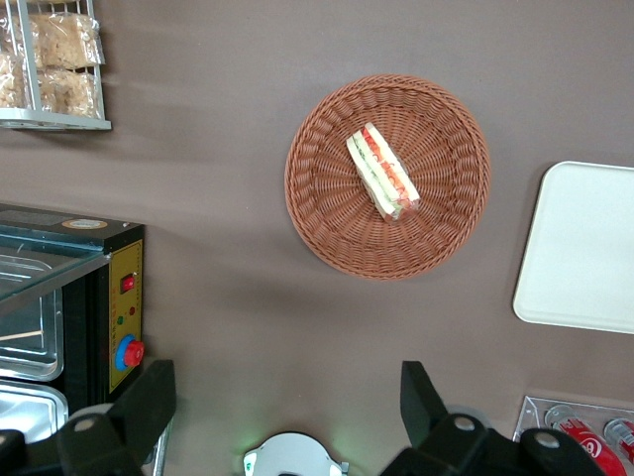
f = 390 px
Weighing pixel (x=164, y=326) against pixel (x=273, y=51) for camera distance, the nearer is pixel (x=273, y=51).
Weighing pixel (x=446, y=101) against pixel (x=251, y=263) for camera distance, the nearer is pixel (x=446, y=101).
The distance from the camera to pixel (x=519, y=192) is 602 mm.
In this image, the depth of pixel (x=50, y=23) is roughly 541 mm.
